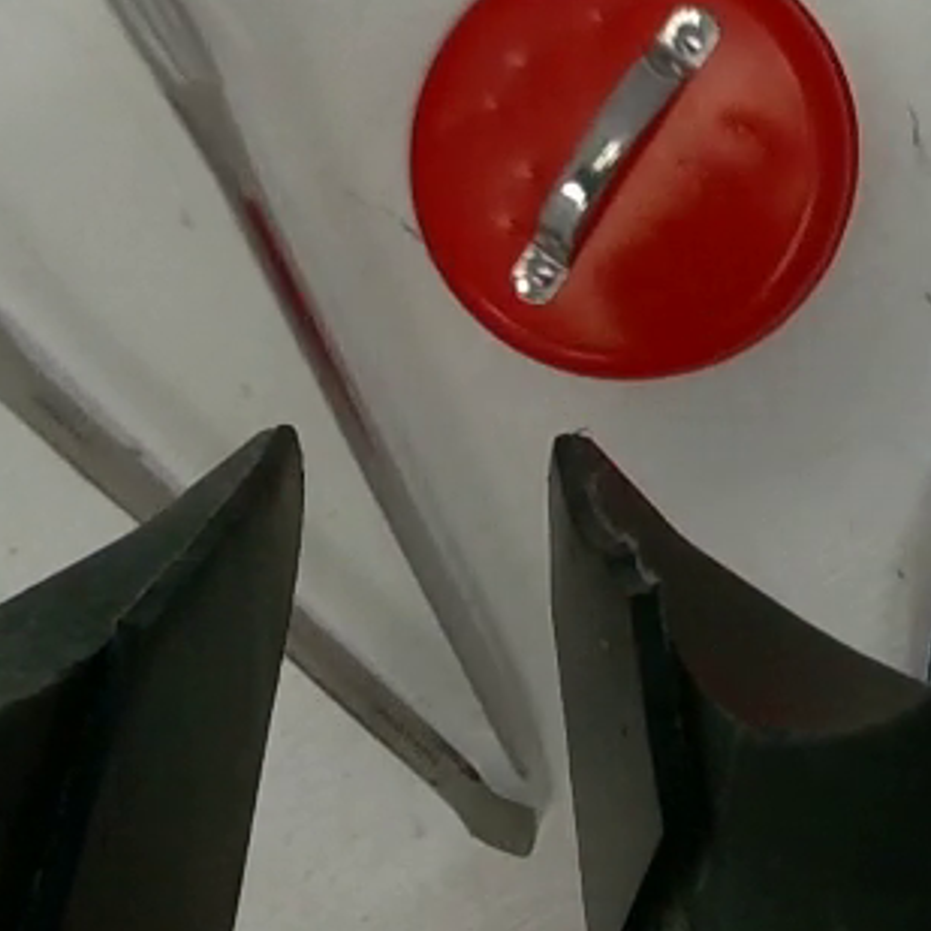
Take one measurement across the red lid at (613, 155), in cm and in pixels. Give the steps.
Actual span ≈ 10.5 cm
Endpoints: (411, 155), (857, 155)
Span in pixels = 857 - 411 = 446 px
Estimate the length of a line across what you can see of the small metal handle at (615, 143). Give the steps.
Actual span ≈ 7.8 cm
Endpoints: (519, 294), (701, 9)
Span in pixels = sqrt((701 - 519)^2 + (294 - 9)^2) = 338 px
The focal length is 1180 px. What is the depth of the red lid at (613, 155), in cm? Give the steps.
Depth = focal length * actual span / span in pixels = 1180 * 10.5 / 446 = 27.8 cm
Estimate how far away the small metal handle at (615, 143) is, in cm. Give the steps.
Depth = focal length * actual span / span in pixels = 1180 * 7.8 / 338 = 27.2 cm
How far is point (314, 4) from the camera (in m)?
0.32
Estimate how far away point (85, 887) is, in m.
0.07
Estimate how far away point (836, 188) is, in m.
0.27
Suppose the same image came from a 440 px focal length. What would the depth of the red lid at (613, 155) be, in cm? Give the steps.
Depth = focal length * actual span / span in pixels = 440 * 10.5 / 446 = 10.4 cm
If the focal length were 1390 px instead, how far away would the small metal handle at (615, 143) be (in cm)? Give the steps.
Depth = focal length * actual span / span in pixels = 1390 * 7.8 / 338 = 32.1 cm
